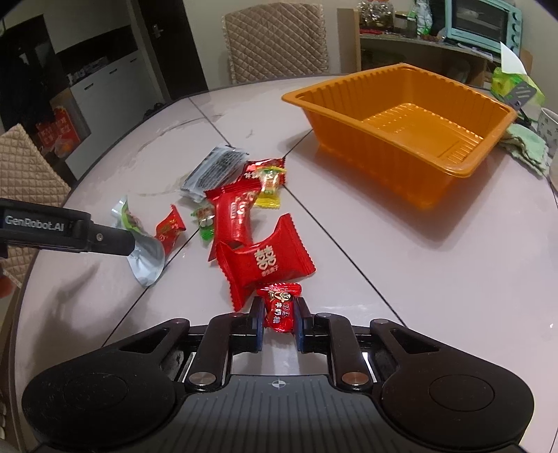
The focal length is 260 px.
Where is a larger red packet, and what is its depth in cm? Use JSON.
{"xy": [265, 265], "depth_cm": 17.9}
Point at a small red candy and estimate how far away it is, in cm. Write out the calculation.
Pixel: (278, 307)
Endpoints: (279, 283), (279, 332)
Size in the image = 332 - 283 = 49 px
Actual size: about 2.8 cm
Depth = focal length * actual size / size in the image = 260 * 2.8 / 49 = 14.9 cm
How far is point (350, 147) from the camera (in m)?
0.250
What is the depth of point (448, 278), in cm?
17.2
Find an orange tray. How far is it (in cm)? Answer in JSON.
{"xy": [412, 129], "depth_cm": 30.6}
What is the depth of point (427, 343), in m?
0.068
